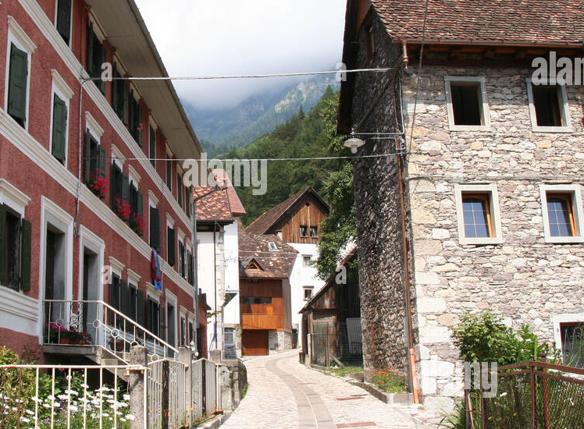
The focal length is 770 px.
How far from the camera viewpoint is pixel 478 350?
16.9m

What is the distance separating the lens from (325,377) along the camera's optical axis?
30.5m

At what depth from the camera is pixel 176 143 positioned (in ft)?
95.9

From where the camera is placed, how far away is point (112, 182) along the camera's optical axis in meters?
19.8

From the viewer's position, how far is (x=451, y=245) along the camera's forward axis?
19.9 metres

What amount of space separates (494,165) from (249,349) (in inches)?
1461

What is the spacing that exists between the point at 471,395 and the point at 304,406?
8.02 metres

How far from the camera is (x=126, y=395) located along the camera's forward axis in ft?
32.4

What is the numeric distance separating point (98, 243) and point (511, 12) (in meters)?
13.4

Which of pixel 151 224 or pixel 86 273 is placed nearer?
pixel 86 273

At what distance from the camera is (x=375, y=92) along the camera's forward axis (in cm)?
2344

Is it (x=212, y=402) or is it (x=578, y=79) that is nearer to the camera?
(x=212, y=402)

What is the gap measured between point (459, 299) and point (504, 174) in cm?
355

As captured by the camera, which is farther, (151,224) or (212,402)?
(151,224)

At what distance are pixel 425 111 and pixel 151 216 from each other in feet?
31.7

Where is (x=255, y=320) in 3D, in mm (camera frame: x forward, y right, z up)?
(53957, -2563, -7378)

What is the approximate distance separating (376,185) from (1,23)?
43.1ft

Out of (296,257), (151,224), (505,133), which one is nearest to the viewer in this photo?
(505,133)

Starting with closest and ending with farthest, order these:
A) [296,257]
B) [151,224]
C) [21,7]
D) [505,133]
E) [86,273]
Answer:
[21,7] < [86,273] < [505,133] < [151,224] < [296,257]

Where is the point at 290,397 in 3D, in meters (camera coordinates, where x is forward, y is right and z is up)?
(22.25, -0.07, -5.24)

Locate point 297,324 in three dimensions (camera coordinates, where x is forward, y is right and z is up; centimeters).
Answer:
(5949, 34, -839)

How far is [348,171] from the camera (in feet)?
123

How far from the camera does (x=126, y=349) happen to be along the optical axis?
16.4 m
